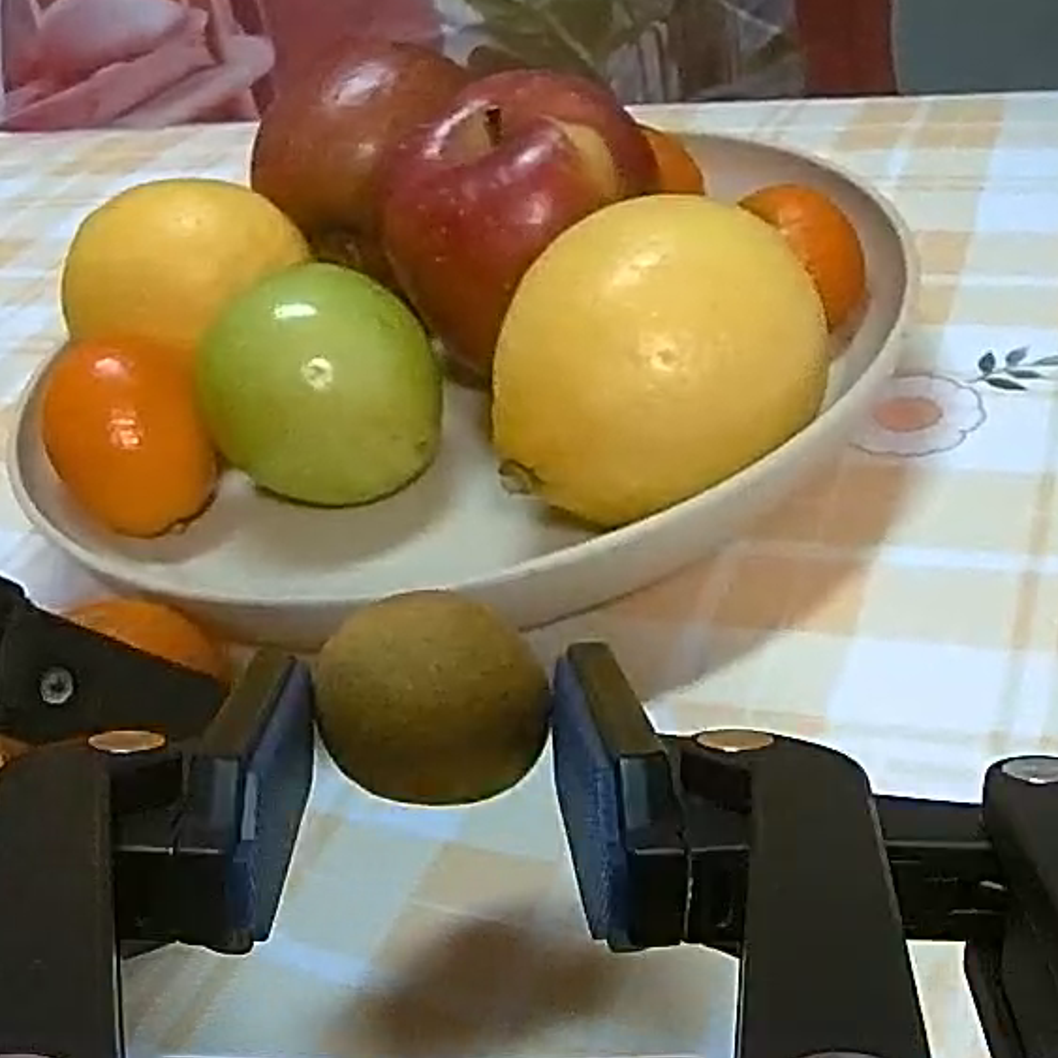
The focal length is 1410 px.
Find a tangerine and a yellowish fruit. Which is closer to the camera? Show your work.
Tangerine: pixel (124, 440), depth ≈ 27.2 cm
Yellowish fruit: pixel (668, 337), depth ≈ 22.7 cm
Comparison: 22.7 < 27.2
Answer: yellowish fruit
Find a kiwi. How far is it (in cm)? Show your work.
Position in the image: (427, 694)
Endpoints: (431, 592), (431, 805)
Apparent span = 805 - 592 = 213 px
Real span ≈ 2.2 cm
Distance from the camera = focal length * real span / apparent span = 1410 * 2.2 / 213 = 14.6 cm
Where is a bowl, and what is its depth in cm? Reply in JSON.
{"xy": [250, 549], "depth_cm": 27.6}
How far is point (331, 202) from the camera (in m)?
0.32
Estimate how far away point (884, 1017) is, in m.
0.06
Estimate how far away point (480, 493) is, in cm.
27.5
